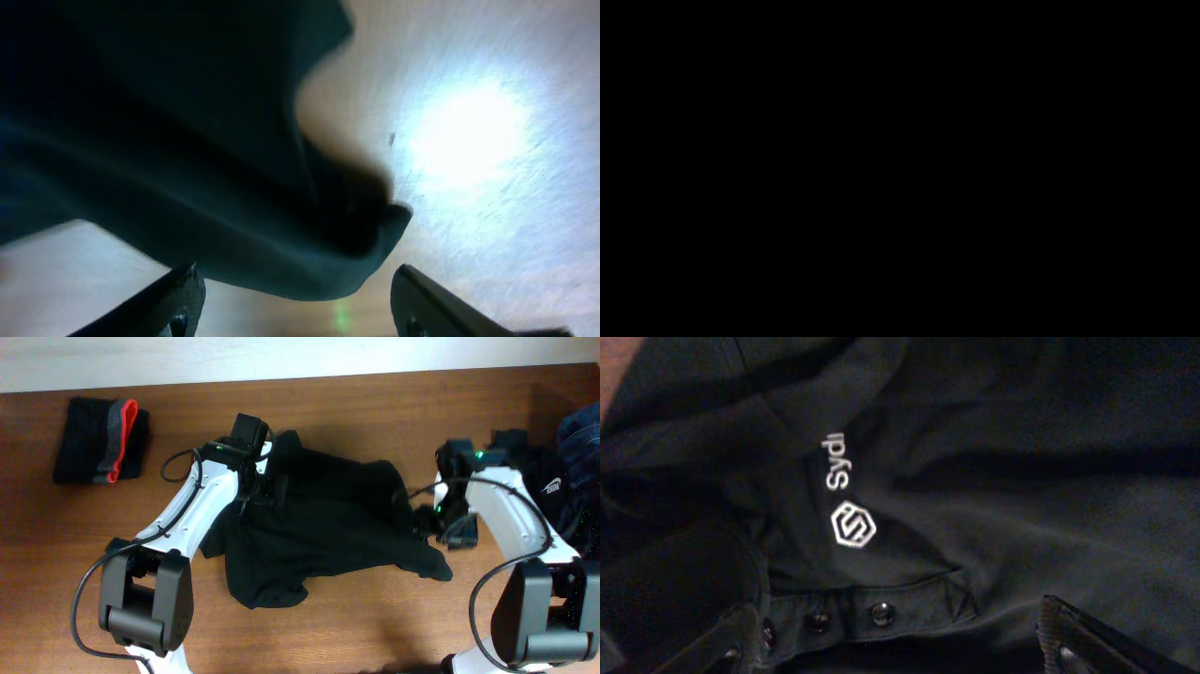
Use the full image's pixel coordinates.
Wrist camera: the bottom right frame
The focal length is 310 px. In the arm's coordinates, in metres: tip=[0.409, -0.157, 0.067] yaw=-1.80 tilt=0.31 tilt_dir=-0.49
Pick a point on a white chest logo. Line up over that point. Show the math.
White chest logo: at (850, 524)
Going straight down, the gripper lands at: (888, 548)
Error right in the image ≈ -0.020 m
Error up in the image ≈ 0.013 m
Image right, in the arm's axes = (cos(yaw), sin(yaw)) = (cos(-1.80), sin(-1.80)) = (-0.227, -0.974)
Image up, in the arm's axes = (-sin(yaw), cos(yaw)) = (0.974, -0.227)
Move = error right × image right + error up × image up = -0.020 × (-0.227, -0.974) + 0.013 × (0.974, -0.227) = (0.017, 0.017) m
Target = tip + move = (0.409, -0.157) + (0.017, 0.017) = (0.426, -0.140) m
Length of the move = √(0.017² + 0.017²) = 0.024 m
Lined up before the move (within 0.02 m)? 0.024 ≥ 0.02, so no
